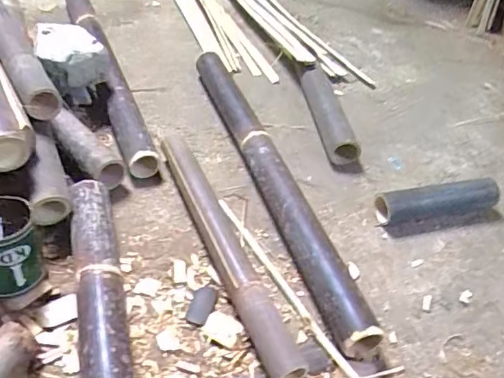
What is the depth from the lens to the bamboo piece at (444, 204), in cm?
95.3
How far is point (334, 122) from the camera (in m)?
1.118
